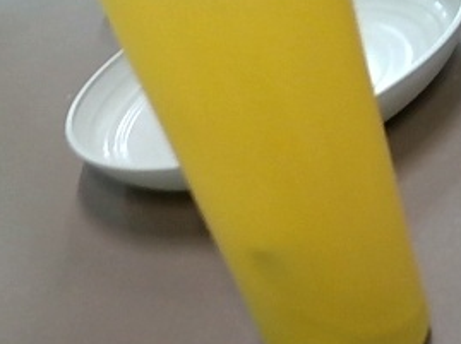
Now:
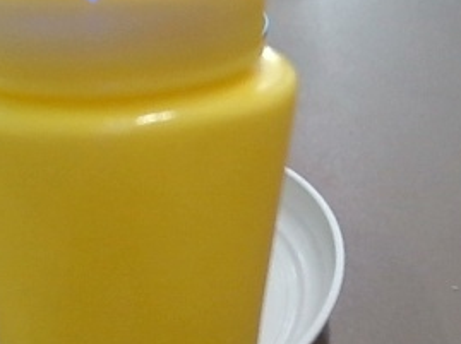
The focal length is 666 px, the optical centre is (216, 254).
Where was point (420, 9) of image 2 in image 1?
out of view
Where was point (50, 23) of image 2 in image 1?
out of view
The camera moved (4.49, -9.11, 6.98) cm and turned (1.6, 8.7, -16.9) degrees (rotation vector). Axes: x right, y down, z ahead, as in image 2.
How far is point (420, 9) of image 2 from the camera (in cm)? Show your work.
Same point in image 1: out of view, so can't triangulate
Estimated depth ≈ 56.8 cm
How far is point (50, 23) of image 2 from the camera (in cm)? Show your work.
Same point in image 1: out of view, so can't triangulate
Estimated depth ≈ 6.7 cm
